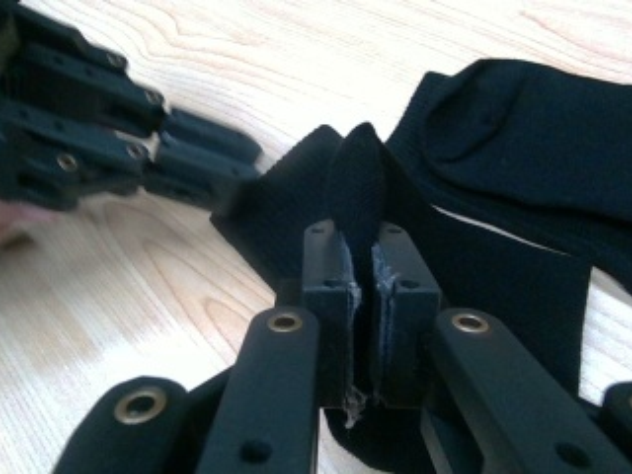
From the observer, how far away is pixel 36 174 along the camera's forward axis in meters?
0.14

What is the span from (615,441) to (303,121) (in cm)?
20.0

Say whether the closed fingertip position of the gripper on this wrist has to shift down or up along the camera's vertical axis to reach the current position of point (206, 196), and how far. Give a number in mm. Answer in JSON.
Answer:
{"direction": "up", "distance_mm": 23}

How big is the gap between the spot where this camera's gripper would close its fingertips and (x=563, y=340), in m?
0.08

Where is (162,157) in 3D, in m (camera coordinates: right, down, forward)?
(-0.057, -0.030, 0.158)

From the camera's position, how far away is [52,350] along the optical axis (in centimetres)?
18.8

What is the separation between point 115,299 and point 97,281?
16 millimetres

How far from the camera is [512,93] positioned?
193 mm

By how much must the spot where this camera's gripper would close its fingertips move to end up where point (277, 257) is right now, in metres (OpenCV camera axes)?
(-0.024, 0.002, 0.071)

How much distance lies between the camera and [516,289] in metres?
0.16

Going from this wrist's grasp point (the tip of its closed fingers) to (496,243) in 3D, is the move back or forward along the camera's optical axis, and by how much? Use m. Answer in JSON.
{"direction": "forward", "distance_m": 0.054}

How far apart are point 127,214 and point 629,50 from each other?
261mm

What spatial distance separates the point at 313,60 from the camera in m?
0.25

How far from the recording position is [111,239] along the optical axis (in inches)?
8.42

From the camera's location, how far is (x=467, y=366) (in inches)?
2.45

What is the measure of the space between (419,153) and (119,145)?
0.399 feet

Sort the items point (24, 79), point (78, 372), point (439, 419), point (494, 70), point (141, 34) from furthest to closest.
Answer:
1. point (141, 34)
2. point (494, 70)
3. point (78, 372)
4. point (24, 79)
5. point (439, 419)

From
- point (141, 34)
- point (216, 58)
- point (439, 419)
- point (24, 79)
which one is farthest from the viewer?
point (141, 34)

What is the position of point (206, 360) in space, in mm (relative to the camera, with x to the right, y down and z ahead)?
(-44, 50, 172)

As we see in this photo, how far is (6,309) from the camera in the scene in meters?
0.20

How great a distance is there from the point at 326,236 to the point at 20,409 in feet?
0.53

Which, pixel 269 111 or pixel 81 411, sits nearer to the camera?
pixel 81 411

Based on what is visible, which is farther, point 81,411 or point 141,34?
point 141,34

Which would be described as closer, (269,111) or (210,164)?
(210,164)

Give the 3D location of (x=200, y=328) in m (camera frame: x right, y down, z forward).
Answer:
(-0.049, 0.039, 0.179)

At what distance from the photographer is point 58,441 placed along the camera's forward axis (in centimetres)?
16.7

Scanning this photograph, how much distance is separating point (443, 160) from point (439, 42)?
0.10 metres
